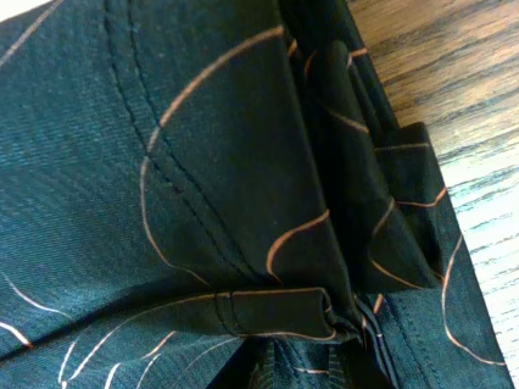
[INFO] end effector lateral offset to the fabric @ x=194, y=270: 2.1 centimeters to the left.
[INFO] the fabric vertical alignment error from the tool axis, hand camera: 2.6 centimeters up.
[INFO] the fabric observed depth: 8.0 centimeters.
